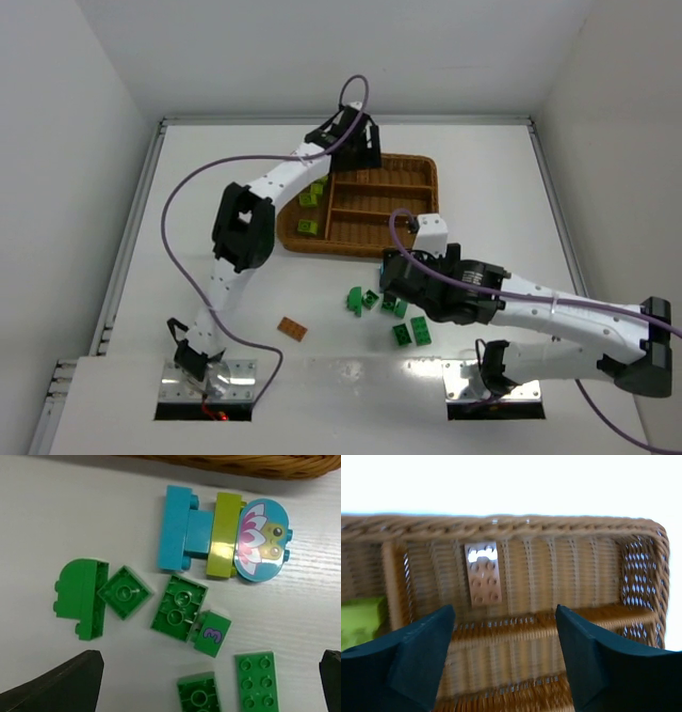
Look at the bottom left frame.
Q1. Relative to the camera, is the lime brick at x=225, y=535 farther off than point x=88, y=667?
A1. Yes

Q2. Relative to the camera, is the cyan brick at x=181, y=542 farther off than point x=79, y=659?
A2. Yes

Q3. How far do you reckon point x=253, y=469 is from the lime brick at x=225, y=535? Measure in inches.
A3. 2 inches

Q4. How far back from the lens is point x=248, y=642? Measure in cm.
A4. 31 centimeters

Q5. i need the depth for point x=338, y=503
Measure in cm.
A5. 31 centimeters

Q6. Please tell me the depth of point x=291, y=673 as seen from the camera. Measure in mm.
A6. 309 millimeters

